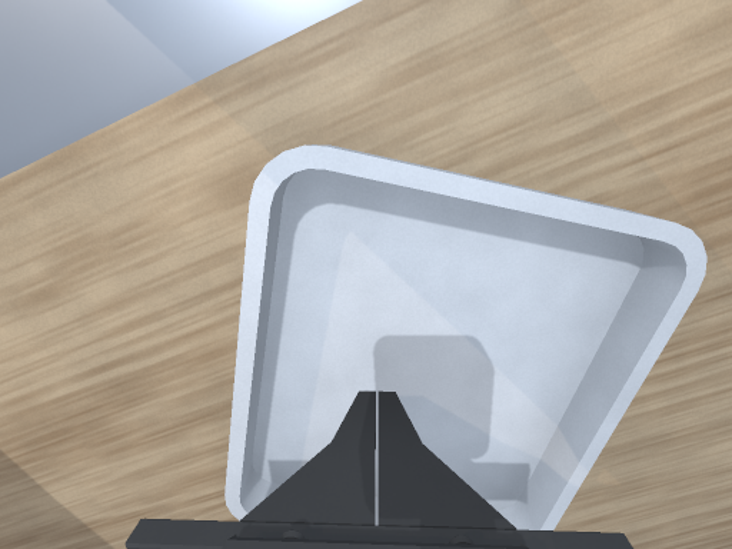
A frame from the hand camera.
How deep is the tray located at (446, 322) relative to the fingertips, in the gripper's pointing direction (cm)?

1.0 cm

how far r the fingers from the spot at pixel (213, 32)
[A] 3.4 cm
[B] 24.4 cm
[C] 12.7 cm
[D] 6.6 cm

[C]

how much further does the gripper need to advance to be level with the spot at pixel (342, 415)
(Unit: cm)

1.0 cm

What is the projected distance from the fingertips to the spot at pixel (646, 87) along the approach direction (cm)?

1.3 cm

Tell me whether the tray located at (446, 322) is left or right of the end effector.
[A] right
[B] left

[A]

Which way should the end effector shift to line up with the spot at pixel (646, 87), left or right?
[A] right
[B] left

[A]

